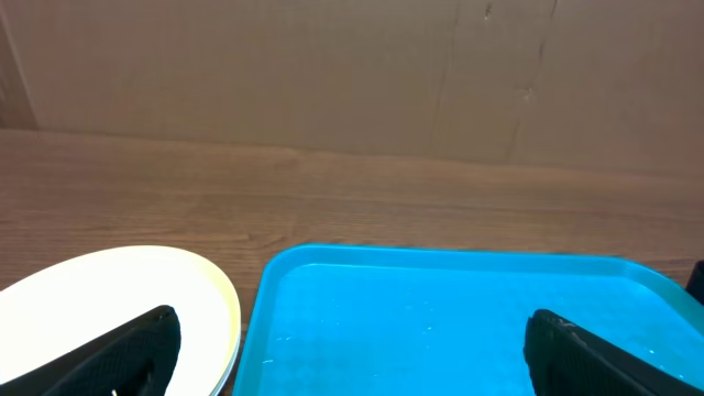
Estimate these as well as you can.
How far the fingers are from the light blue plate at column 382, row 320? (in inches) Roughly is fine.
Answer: Roughly 9 in
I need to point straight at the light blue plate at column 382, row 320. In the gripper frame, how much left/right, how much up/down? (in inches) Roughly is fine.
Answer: 1 in right, 6 in down
